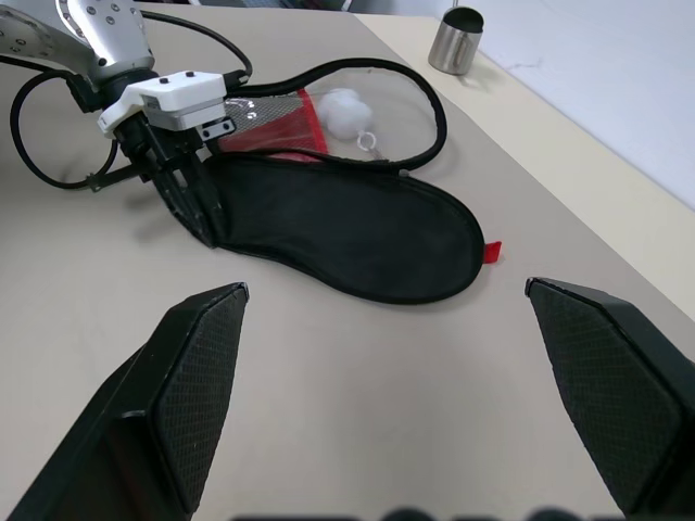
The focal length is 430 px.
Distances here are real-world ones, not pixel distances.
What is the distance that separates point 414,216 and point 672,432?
1.148 feet

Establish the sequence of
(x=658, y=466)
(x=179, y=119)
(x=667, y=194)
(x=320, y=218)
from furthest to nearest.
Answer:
(x=667, y=194) > (x=320, y=218) > (x=179, y=119) > (x=658, y=466)

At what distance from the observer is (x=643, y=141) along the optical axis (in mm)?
586

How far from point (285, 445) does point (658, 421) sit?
22.7 centimetres

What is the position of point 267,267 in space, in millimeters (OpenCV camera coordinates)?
(-60, 8, 343)

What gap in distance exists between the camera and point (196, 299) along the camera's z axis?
3.31 inches

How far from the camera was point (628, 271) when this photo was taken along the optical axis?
425 mm

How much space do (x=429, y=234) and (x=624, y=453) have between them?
32.8 centimetres

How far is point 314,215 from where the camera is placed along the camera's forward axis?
37.8 cm

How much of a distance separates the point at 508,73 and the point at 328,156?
49.8cm

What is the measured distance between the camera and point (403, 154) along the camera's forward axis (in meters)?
0.494

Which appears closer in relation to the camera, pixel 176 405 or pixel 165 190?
pixel 176 405

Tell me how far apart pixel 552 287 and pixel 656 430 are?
3.9 cm

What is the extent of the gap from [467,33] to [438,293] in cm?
49.9

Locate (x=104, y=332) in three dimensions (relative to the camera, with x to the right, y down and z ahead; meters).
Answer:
(-0.157, 0.049, 0.279)

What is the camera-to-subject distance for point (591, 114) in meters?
0.644

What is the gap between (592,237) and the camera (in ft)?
1.487

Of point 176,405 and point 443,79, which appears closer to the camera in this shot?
point 176,405

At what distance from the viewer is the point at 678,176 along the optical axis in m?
0.558

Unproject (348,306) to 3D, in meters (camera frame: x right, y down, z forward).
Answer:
(0.004, 0.037, 0.330)

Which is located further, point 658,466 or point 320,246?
point 320,246

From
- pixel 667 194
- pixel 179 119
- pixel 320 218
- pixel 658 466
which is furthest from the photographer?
pixel 667 194

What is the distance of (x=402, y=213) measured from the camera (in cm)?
40.4
